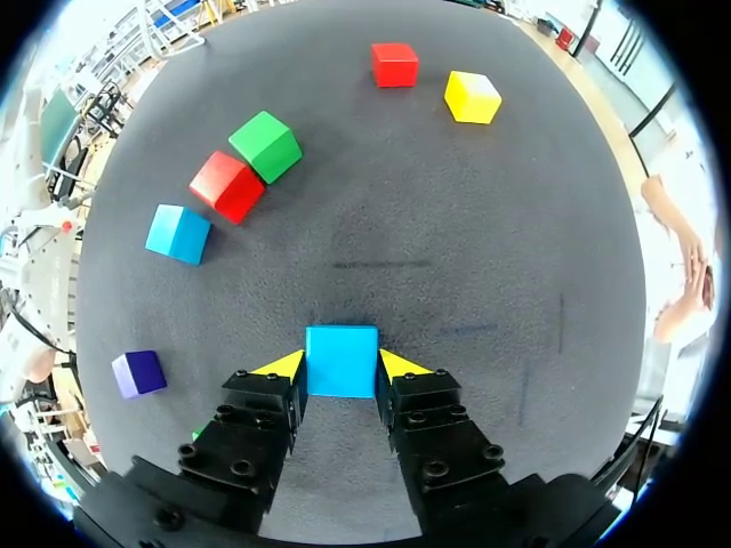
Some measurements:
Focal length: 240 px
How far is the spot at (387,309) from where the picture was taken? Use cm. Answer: 12.4
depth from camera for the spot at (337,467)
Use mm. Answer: 107
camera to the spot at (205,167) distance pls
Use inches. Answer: 4.7
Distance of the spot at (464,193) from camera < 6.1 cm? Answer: no
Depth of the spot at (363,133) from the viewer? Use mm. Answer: 146
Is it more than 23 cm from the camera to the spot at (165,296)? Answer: no
